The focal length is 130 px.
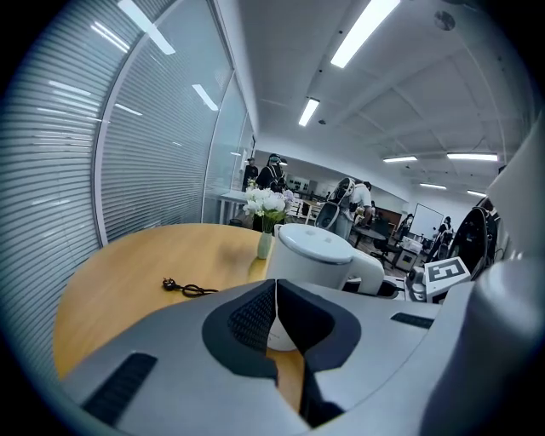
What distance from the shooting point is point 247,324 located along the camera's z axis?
6.5cm

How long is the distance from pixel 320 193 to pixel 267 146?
2.389 metres

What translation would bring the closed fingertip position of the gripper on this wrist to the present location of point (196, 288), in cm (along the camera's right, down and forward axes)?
(-22.9, 15.2, 20.0)

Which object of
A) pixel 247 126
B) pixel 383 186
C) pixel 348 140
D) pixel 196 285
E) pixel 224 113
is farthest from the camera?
pixel 383 186

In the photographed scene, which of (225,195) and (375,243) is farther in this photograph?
(375,243)

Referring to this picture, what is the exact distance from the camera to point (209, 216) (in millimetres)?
1593

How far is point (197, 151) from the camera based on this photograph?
967 mm

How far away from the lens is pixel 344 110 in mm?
2485

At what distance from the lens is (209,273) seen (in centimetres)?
38.7

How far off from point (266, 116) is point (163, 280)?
4.257 metres

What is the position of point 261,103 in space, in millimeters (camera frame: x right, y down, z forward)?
(-288, -2685, 2442)

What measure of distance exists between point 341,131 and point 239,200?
3.985 m

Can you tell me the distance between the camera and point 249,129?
2469mm

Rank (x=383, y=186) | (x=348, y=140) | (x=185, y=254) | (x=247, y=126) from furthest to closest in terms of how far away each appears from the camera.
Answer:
(x=383, y=186) > (x=348, y=140) > (x=247, y=126) > (x=185, y=254)

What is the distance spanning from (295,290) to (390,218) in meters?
6.165

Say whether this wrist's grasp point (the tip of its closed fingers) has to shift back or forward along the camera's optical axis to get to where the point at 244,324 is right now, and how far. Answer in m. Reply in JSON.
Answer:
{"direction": "back", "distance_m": 0.047}

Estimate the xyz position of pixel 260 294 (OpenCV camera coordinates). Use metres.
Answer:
(-0.009, 0.054, 0.082)

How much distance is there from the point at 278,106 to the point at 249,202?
3.664m

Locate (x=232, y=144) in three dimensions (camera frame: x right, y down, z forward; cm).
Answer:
(-62.3, -112.8, 178.7)

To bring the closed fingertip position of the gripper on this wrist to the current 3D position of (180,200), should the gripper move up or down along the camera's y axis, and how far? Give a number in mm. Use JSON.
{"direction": "up", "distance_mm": 190}

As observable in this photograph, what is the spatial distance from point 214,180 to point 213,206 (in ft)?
1.194

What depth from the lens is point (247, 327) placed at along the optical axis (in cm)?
6.4

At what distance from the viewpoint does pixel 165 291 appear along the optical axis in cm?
26.5

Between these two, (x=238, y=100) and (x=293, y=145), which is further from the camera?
(x=293, y=145)

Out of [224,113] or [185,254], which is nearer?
[185,254]

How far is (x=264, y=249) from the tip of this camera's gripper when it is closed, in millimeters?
437

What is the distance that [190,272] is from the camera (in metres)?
0.368
